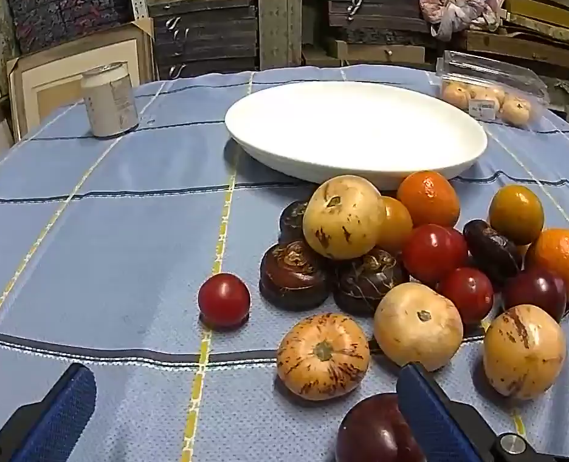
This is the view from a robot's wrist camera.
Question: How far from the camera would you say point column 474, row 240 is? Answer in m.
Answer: 0.207 m

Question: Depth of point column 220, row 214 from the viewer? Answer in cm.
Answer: 28.0 cm

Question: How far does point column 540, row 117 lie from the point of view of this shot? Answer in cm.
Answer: 46.3 cm

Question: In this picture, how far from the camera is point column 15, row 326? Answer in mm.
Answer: 189 mm

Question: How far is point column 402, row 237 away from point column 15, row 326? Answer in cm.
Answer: 25.1 cm

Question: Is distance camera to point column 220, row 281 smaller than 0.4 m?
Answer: Yes

